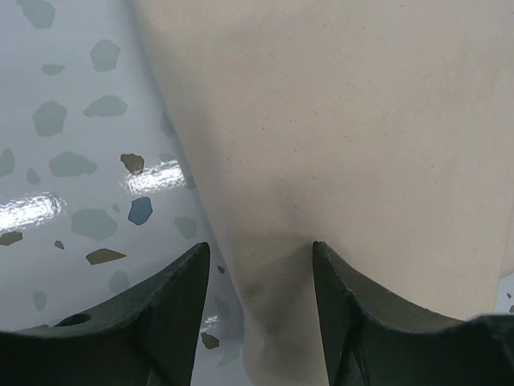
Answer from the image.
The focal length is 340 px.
### How far does the hand have to reach forward to get level with the cloth near <357, 115>?
65 mm

### Could you tell me how far to the left or right the cloth near <357, 115> is from the fingers?
right 49 mm

